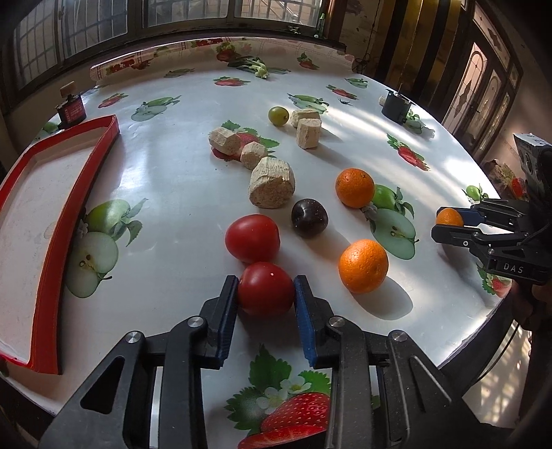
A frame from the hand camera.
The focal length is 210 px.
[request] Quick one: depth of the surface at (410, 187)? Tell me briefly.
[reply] Depth: 22.0 centimeters.
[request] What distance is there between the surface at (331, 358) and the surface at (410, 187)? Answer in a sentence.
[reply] It's about 24.1 centimeters.
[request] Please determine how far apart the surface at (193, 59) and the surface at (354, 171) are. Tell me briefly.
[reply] Close to 59.8 centimeters.
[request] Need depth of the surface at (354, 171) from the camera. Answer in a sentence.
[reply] The surface at (354, 171) sits about 16.8 centimeters away.
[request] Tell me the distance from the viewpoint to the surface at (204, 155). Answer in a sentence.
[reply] The surface at (204, 155) sits about 20.4 centimeters away.
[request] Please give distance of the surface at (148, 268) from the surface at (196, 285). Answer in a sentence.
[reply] It comes to 3.8 centimeters.
